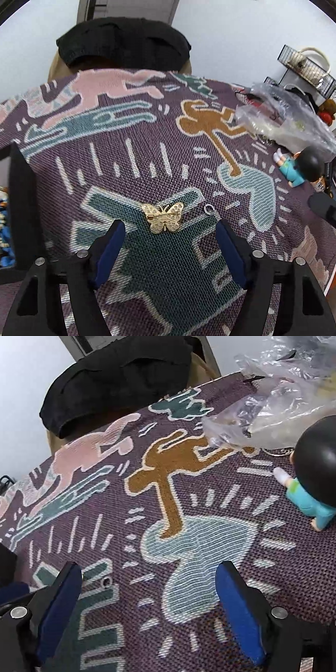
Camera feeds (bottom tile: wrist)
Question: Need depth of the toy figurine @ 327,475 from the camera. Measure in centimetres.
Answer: 12.5cm.

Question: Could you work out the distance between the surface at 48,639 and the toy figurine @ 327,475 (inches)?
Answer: 6.6in.

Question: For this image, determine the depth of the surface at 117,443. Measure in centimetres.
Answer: 42.8cm.

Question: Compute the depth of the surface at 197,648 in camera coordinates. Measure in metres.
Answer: 0.148m.

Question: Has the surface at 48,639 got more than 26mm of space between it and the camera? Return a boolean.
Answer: True

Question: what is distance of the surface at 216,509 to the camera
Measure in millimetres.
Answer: 230mm.

